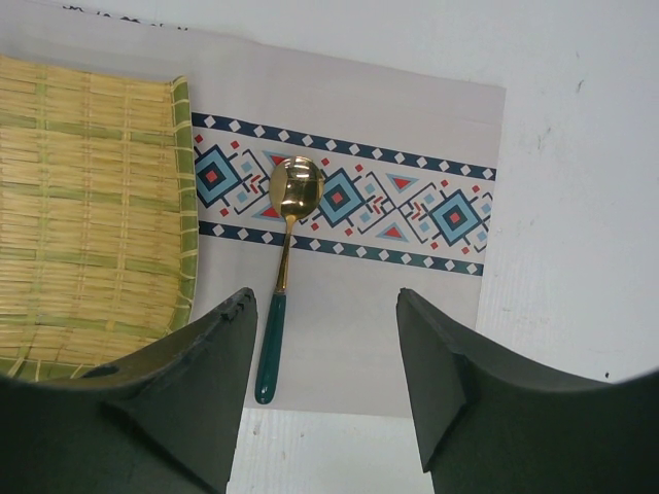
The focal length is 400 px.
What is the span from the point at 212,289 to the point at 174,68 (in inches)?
6.50

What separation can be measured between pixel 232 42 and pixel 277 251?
0.523 ft

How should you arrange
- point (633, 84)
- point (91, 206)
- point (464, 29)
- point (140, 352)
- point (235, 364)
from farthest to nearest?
point (633, 84), point (464, 29), point (91, 206), point (235, 364), point (140, 352)

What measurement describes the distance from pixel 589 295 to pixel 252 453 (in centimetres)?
31.1

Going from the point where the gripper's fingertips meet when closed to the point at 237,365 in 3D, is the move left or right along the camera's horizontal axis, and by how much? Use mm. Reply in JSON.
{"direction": "left", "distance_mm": 26}

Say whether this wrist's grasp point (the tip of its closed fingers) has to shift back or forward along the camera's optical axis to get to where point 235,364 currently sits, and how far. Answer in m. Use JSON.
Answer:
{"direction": "back", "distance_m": 0.034}

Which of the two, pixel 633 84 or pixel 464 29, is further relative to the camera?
pixel 633 84

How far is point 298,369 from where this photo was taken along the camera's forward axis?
1.027 ft

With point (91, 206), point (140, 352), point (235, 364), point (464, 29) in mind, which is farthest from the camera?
point (464, 29)

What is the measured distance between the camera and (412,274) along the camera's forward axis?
0.32 m

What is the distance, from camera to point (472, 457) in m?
0.07

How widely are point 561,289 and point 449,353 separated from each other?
30.7 cm

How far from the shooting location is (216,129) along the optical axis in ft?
0.97

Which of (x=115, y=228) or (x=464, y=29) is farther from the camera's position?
(x=464, y=29)

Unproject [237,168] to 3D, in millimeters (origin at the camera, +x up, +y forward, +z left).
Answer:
(61, 300, 70)

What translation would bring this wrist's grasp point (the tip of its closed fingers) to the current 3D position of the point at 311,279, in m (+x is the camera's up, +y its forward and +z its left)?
(-0.005, 0.162, 0.014)

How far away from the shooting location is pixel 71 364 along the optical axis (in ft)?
0.87

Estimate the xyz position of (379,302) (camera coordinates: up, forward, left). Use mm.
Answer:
(-42, 319, -38)

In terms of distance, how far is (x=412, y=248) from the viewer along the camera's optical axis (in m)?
0.32

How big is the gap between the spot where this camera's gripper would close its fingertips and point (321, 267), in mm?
163

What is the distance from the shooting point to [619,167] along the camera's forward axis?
344mm

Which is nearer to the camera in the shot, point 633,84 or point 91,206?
point 91,206

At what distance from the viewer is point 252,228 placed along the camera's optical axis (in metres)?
0.30

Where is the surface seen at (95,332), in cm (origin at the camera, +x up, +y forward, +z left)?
(-5.8, 27.8, 16.5)

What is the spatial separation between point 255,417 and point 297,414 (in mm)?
32

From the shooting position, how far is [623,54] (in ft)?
1.12

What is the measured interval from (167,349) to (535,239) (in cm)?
32.5
